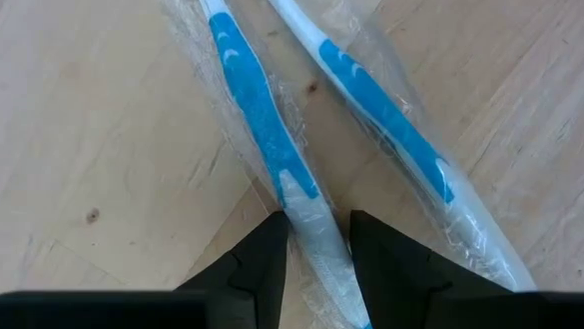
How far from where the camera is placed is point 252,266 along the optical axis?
0.220 ft

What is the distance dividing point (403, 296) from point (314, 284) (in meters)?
0.045

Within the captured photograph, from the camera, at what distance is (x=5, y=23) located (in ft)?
0.294

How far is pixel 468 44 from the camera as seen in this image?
92mm

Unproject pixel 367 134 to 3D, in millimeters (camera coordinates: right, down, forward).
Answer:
(23, -9, 98)

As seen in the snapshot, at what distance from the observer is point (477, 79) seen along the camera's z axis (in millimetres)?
94

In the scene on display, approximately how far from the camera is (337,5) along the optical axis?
89 mm

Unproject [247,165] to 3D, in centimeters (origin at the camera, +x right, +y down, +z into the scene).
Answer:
(-1.4, 0.0, 9.9)

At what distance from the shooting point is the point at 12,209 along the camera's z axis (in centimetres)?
10.1

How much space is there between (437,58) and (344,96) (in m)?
0.028

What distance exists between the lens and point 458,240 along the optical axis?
0.103 m

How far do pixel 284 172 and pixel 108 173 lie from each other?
0.180 ft

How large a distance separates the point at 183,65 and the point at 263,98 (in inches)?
0.98

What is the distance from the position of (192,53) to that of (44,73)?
0.145 feet

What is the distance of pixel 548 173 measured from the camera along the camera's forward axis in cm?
10.0

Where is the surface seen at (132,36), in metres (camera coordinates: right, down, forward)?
(-0.046, -0.036, 0.091)

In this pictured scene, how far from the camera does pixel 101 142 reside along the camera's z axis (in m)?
0.097

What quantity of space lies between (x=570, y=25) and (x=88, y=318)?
127 millimetres
